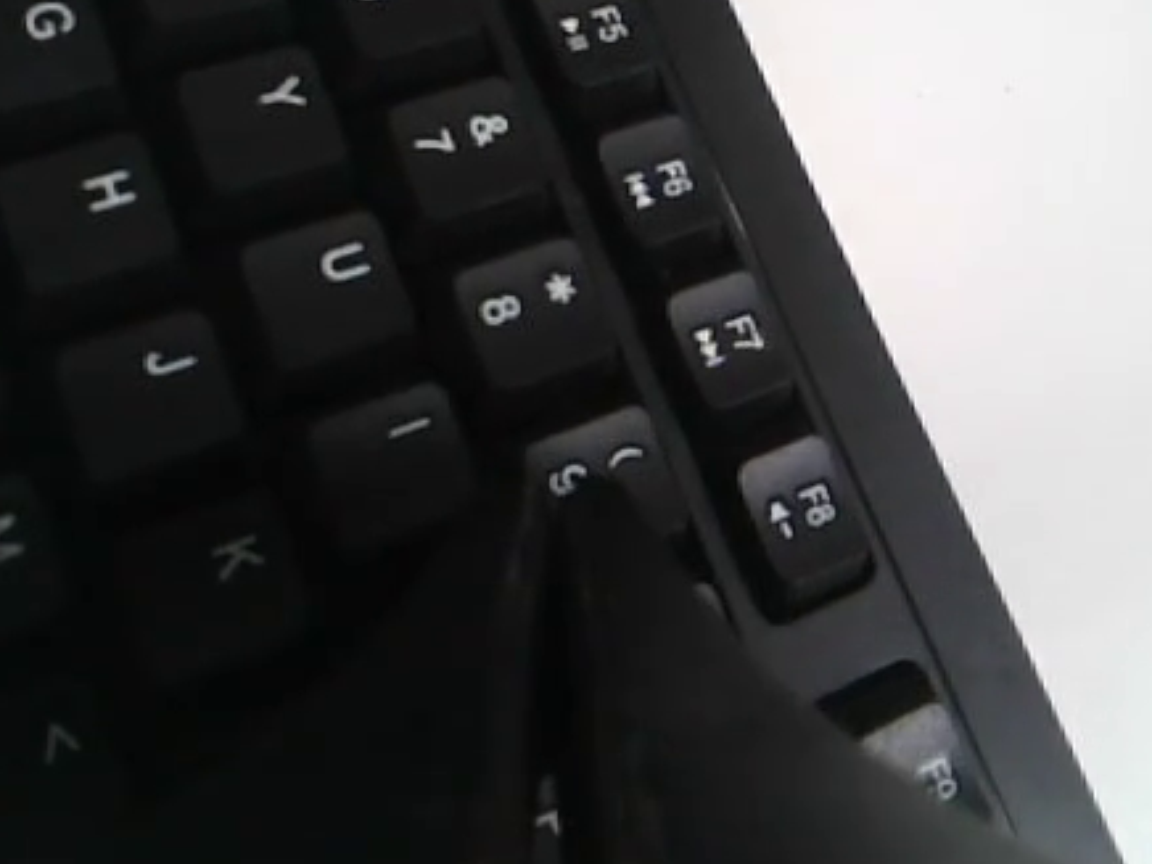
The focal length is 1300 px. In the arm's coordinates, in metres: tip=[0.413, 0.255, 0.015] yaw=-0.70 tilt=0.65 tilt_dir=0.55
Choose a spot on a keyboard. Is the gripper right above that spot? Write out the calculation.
Keyboard: at (239, 138)
Going straight down, the gripper lands at: (532, 639)
Gap right in the picture ~ -0.031 m
Gap up in the picture ~ 0.049 m
Picture right, in the arm's axes = (cos(yaw), sin(yaw)) = (cos(-0.70), sin(-0.70)) = (0.765, -0.644)
Picture up, in the arm's axes = (-sin(yaw), cos(yaw)) = (0.644, 0.765)
Move = gap right * picture right + gap up * picture up = -0.031 * (0.765, -0.644) + 0.049 * (0.644, 0.765) = (0.008, 0.057) m
Goal = tip + move = (0.413, 0.255) + (0.008, 0.057) = (0.421, 0.312) m
Distance to move = sqrt(0.008**2 + 0.057**2) = 0.058 m
Lined up (within 0.02 m)? 0.058 >= 0.02, so no
